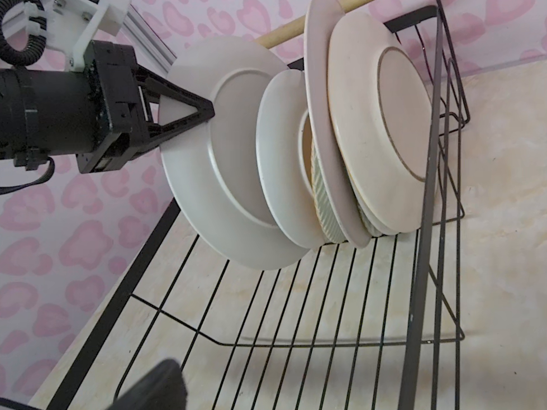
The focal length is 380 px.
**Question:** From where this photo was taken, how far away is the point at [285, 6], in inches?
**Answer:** approx. 25.5 inches

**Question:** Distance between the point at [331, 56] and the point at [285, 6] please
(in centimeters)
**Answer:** approx. 40.5 centimeters

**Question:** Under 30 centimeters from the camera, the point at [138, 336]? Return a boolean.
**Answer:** false

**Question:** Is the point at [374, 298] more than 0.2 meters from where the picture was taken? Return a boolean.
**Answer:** true

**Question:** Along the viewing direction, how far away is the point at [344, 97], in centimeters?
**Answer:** approx. 29.7 centimeters

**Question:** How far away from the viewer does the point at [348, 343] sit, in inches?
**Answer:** approx. 15.2 inches

